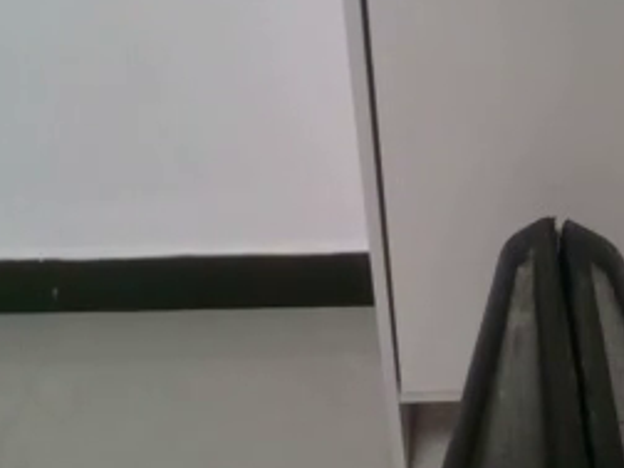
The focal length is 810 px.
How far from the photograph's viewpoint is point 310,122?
792 millimetres

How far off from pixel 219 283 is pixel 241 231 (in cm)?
6.9

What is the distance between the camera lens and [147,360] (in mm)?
889

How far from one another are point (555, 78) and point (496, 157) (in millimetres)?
59

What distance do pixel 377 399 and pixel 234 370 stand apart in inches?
6.10

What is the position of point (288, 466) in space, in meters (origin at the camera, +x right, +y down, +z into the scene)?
(-0.020, 0.215, 0.761)

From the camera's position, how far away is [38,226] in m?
0.91

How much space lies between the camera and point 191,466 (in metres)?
0.78

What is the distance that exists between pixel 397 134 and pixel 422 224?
2.57 inches

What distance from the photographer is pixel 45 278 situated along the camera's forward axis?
3.066 feet

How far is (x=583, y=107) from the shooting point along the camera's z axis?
450 mm

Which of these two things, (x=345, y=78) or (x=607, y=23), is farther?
(x=345, y=78)

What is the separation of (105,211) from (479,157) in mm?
509

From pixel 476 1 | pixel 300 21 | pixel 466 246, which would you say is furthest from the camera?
pixel 300 21

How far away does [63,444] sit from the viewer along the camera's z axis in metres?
0.83

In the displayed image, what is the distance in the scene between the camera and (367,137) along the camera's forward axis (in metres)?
0.47

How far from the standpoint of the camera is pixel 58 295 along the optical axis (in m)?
0.95

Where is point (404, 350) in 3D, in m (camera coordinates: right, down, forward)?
(0.065, 0.082, 0.572)

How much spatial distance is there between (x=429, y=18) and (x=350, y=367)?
0.48m

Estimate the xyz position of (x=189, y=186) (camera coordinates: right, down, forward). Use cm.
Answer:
(-11.6, -4.5, 85.5)

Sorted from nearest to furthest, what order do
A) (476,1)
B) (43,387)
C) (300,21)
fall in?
1. (476,1)
2. (300,21)
3. (43,387)

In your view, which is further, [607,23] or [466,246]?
[466,246]

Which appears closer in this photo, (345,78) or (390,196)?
(390,196)
